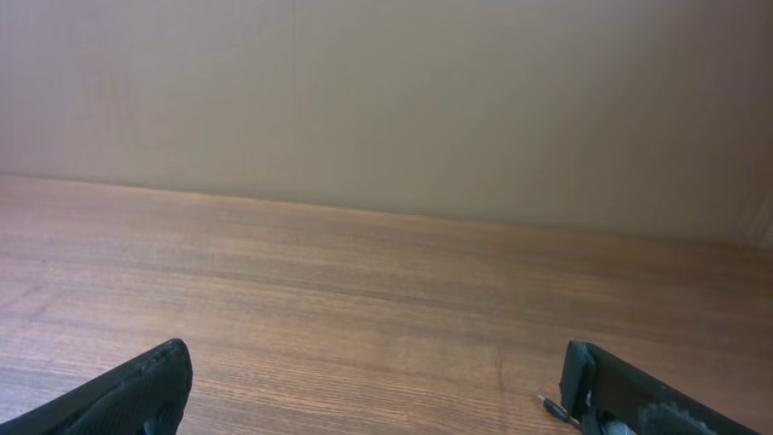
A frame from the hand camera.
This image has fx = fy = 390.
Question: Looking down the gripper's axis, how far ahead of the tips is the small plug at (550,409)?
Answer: 5.8 in

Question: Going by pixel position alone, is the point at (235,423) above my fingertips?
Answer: no

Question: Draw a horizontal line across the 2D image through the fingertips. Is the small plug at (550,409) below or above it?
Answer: below

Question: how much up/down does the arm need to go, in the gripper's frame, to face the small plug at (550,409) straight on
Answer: 7.7 in down

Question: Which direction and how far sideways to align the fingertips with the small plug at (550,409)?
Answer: 5.2 in right

